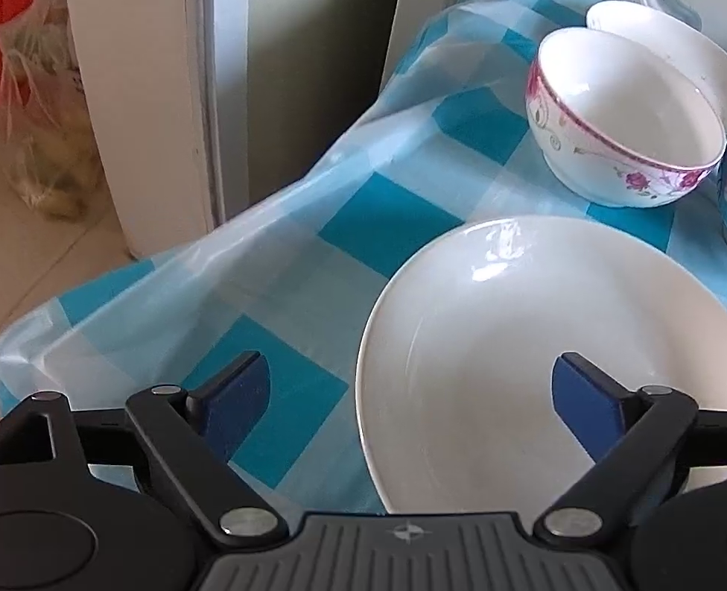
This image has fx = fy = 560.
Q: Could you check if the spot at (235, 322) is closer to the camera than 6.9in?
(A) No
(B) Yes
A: A
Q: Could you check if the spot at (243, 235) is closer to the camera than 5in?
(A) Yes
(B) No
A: B
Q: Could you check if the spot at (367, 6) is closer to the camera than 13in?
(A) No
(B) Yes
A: A
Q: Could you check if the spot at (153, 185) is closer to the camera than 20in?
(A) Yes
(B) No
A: B
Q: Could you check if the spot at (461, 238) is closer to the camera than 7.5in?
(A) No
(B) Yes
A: A
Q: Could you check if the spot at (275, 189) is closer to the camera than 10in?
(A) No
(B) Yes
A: A
